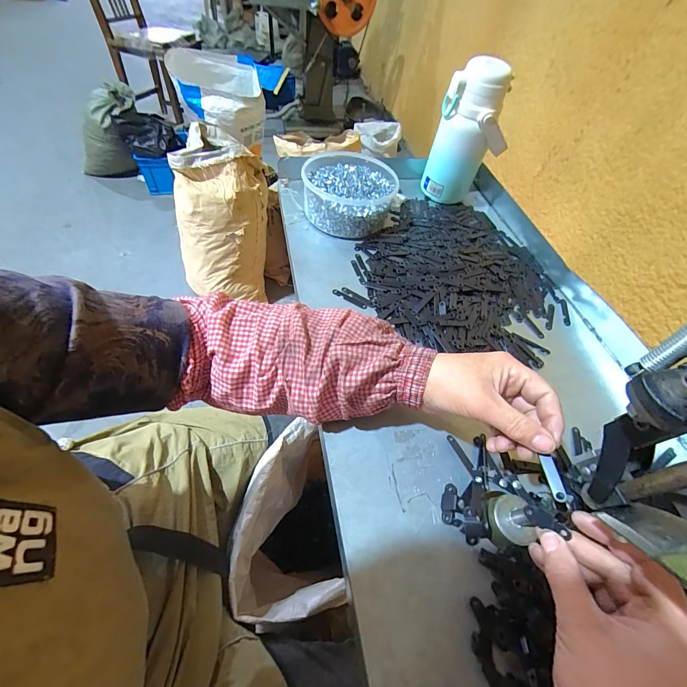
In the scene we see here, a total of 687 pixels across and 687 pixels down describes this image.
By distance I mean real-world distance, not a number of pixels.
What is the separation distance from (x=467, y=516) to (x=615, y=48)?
5.331ft

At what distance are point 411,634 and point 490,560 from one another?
3.38 inches

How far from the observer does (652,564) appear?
0.628 feet

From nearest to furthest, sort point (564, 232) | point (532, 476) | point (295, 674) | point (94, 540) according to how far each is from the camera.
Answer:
point (94, 540) < point (532, 476) < point (295, 674) < point (564, 232)

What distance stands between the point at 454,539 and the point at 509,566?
4.6 centimetres

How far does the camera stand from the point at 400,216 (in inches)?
22.38

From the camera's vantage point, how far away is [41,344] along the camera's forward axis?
202 mm

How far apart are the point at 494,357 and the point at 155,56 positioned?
2645 mm

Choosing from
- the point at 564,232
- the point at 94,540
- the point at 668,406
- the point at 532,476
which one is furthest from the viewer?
the point at 564,232

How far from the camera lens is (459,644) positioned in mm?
239

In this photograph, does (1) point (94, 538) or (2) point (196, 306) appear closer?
(1) point (94, 538)

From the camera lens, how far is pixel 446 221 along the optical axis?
22.51 inches

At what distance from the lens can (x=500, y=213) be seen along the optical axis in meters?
0.608

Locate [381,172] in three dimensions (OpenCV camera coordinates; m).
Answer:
(0.063, -0.284, 0.531)

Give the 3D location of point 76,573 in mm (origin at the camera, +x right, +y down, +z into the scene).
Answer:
(-158, 136, 189)

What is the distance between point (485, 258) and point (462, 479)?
0.340 metres

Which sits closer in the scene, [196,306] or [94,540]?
[94,540]

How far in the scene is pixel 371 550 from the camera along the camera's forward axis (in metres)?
0.266

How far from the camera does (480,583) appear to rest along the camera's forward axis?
10.30 inches

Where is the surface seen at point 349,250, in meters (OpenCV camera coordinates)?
(0.009, -0.145, 0.495)

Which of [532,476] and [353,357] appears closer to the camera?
[353,357]

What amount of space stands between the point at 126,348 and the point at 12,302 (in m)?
0.069

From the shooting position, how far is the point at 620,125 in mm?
1041
